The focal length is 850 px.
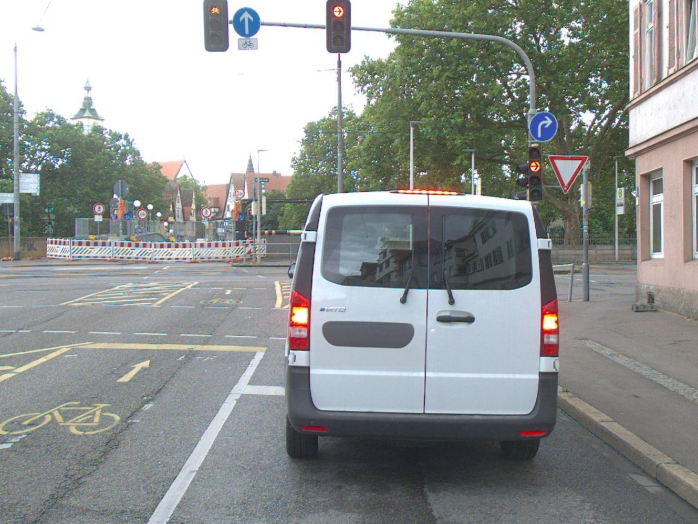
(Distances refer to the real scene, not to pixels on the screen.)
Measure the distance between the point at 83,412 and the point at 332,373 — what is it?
3.34 meters

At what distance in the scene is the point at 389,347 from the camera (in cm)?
541

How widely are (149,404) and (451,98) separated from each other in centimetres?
4015

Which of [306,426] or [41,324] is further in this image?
[41,324]

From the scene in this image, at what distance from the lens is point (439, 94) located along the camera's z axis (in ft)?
137

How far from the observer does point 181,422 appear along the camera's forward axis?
737cm

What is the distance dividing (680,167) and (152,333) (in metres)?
10.3

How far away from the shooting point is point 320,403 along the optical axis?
530 cm

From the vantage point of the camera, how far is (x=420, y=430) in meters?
5.34

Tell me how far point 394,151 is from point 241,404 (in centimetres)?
4131

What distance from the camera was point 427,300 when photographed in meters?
5.42

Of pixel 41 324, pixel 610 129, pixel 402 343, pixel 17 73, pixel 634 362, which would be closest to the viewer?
pixel 402 343

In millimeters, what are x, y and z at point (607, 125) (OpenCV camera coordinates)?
(14160, -7123, 45969)

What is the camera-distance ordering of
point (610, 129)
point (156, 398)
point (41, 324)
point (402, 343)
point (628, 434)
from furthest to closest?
point (610, 129), point (41, 324), point (156, 398), point (628, 434), point (402, 343)

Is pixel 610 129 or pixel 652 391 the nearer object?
pixel 652 391

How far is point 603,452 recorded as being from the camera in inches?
260

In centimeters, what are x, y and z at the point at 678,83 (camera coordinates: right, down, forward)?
(639, -329, 1621)

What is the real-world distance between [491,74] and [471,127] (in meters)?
3.89

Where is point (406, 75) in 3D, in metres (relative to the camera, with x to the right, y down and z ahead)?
(2.95, -9.10, 43.29)

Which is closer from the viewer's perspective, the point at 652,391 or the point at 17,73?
the point at 652,391

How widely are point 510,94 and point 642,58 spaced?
88.8 ft

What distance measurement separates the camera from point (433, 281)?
5409mm

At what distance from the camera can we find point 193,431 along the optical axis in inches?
278
